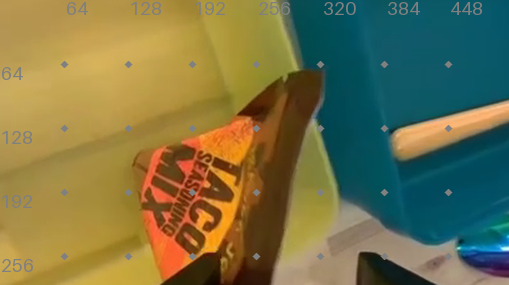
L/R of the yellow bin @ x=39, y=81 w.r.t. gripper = left
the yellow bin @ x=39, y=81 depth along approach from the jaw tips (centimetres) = 9
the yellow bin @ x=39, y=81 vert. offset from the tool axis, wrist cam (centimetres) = up 4
